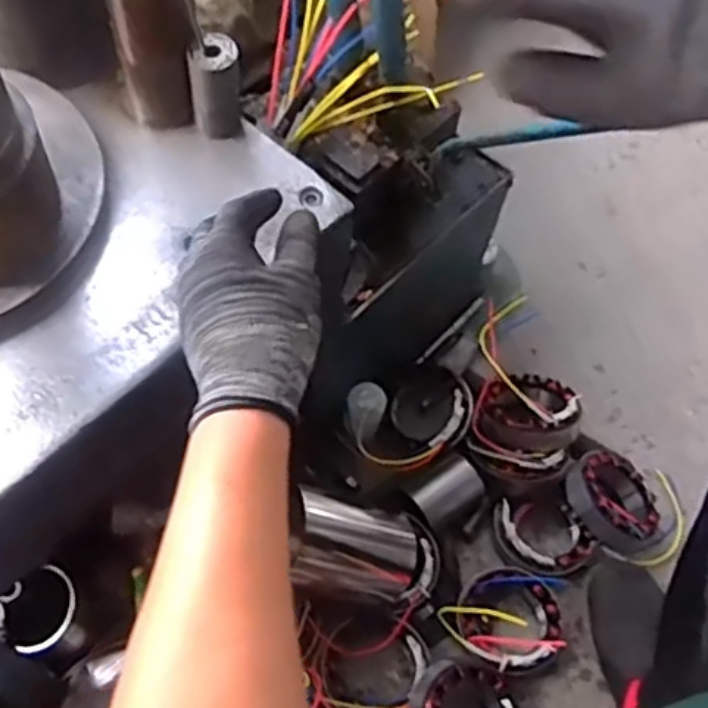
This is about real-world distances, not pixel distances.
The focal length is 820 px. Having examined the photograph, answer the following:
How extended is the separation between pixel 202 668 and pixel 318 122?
0.579 meters

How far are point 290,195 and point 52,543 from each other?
17.16 inches

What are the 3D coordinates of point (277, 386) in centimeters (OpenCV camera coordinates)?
(-4.2, 1.8, 44.7)

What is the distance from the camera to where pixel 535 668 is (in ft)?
2.879

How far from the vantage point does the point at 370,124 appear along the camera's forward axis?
2.659 feet

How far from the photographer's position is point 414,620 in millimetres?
892

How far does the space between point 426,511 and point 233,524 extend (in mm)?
578

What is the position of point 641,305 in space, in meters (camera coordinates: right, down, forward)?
(0.391, -0.064, 1.163)

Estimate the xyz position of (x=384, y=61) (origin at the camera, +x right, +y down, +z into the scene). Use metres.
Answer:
(0.026, -0.258, 0.753)

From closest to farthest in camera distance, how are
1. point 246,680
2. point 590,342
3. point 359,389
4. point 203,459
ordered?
point 246,680, point 203,459, point 359,389, point 590,342

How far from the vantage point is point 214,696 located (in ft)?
1.189

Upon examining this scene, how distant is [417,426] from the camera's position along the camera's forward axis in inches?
41.10

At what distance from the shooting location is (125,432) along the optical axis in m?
0.933

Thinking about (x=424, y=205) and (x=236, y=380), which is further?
(x=424, y=205)

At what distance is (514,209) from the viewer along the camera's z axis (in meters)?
1.183

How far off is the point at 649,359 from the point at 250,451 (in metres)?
0.825

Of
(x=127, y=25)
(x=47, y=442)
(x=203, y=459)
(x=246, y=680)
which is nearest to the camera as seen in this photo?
(x=246, y=680)

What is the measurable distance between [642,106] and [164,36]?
0.396 m

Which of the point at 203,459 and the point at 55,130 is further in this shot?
the point at 55,130

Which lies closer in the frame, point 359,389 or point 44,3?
point 44,3

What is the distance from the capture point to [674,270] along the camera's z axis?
3.964ft

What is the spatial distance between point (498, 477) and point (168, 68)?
57.5cm

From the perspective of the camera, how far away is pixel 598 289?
46.19 inches
